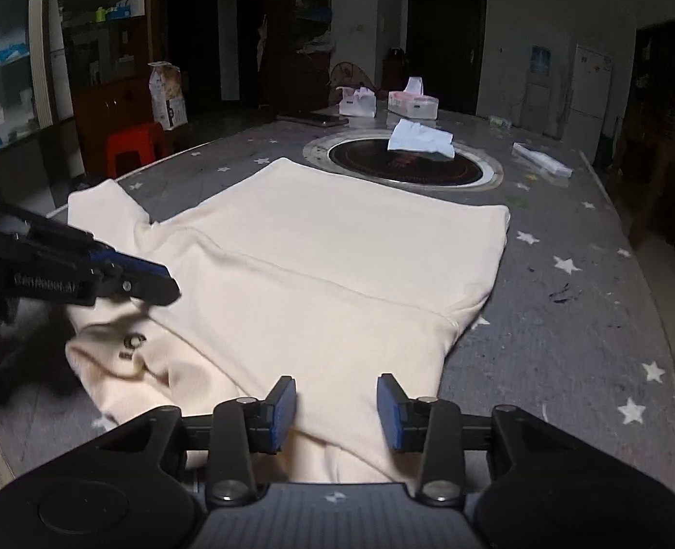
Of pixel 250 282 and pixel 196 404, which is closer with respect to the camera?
pixel 196 404

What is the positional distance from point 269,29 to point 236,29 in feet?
3.826

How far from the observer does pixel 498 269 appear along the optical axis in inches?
11.02

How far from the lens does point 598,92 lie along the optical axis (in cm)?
298.8

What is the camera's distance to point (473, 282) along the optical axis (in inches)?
9.84

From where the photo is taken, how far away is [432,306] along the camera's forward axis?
0.226 metres

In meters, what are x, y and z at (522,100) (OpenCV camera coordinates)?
(2.391, -2.296, 3.833)

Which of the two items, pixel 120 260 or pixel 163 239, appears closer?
pixel 120 260

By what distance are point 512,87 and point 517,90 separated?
0.277 ft

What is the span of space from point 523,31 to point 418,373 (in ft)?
16.608

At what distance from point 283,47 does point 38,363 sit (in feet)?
13.349

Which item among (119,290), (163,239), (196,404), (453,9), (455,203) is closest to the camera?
(196,404)

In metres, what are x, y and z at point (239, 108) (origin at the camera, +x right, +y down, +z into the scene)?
(-1.358, -2.341, 4.529)

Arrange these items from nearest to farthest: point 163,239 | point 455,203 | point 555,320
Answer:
point 555,320 < point 163,239 < point 455,203

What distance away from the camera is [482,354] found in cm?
20.3

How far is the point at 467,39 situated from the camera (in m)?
3.767

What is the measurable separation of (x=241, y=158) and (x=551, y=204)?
1.465 ft

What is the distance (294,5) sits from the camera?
3016 mm

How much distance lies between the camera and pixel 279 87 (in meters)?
3.632

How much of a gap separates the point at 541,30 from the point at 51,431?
17.074 ft

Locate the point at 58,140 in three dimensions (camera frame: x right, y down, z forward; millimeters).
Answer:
(-1424, -717, 1338)

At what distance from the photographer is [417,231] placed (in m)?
0.310
